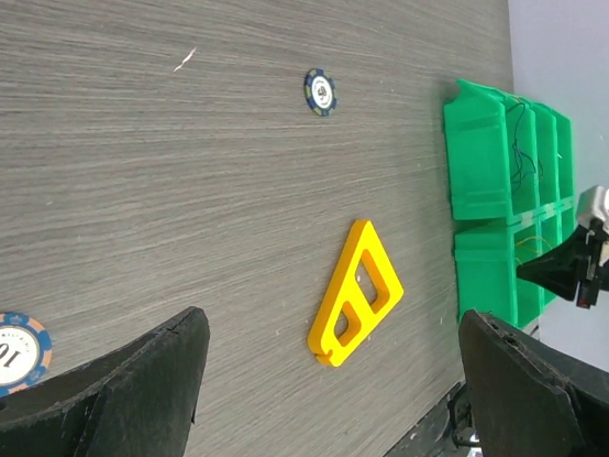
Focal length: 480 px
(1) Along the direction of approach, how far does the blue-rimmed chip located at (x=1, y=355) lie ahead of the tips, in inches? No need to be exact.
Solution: 1 in
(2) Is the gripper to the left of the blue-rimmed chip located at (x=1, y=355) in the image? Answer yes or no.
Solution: no
